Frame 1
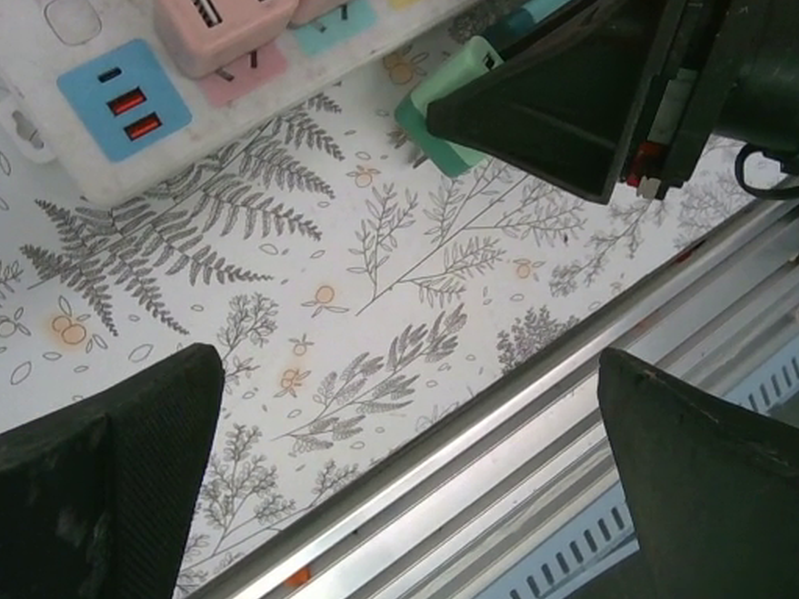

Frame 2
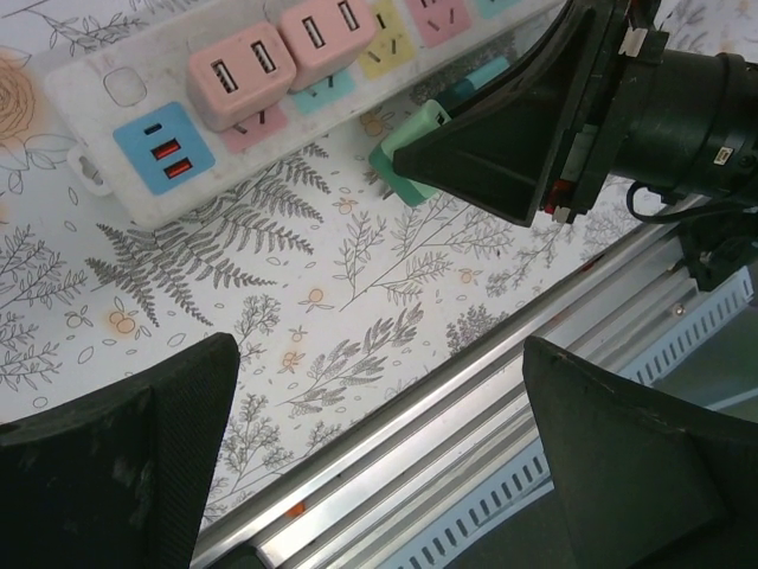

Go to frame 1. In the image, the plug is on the left.
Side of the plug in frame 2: left.
